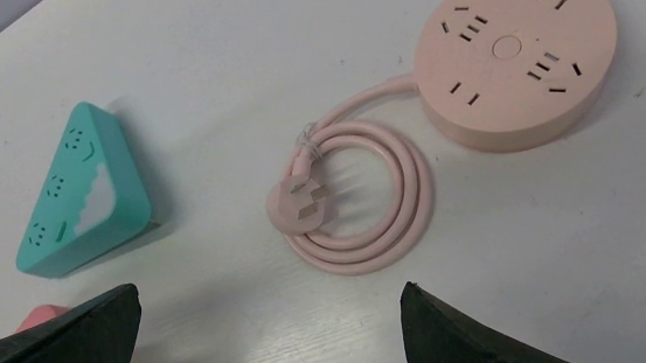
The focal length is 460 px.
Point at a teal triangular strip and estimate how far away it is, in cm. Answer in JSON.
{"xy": [82, 192], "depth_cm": 34.7}
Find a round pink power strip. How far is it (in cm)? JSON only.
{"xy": [516, 55], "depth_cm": 24.8}
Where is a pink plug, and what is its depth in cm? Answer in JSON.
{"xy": [298, 203], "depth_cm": 28.4}
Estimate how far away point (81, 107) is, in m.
0.382
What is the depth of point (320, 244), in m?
0.297
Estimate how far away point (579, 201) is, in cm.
24.7
